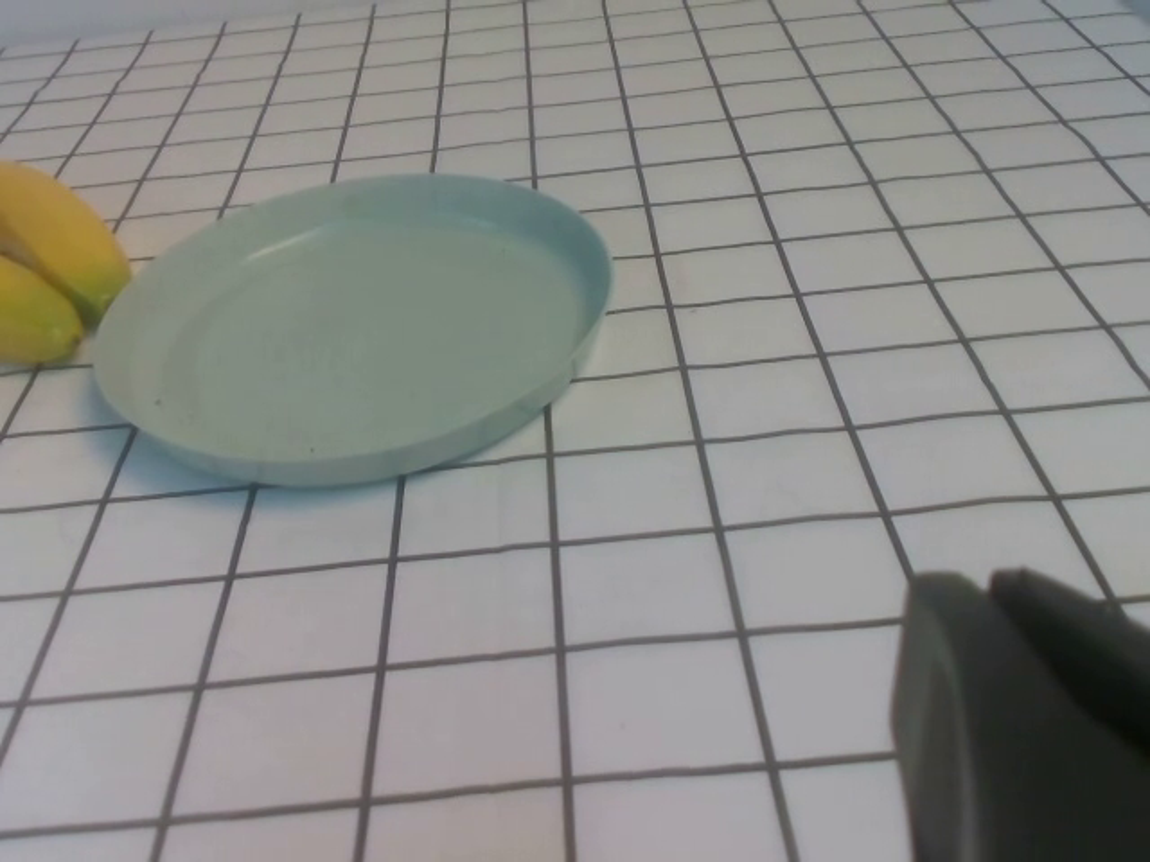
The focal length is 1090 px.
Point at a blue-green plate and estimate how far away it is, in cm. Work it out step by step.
Position in the image: (362, 324)
Opposite edges: (96, 381), (612, 283)
Span in pixels = sqrt((612 - 96)**2 + (381 - 283)**2) = 525 px
True span ~ 19.5 cm
Depth = focal length * true span / span in pixels = 1090 * 19.5 / 525 = 40.5 cm
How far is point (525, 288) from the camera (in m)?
0.454
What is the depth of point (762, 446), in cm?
36.9
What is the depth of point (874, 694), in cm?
28.6
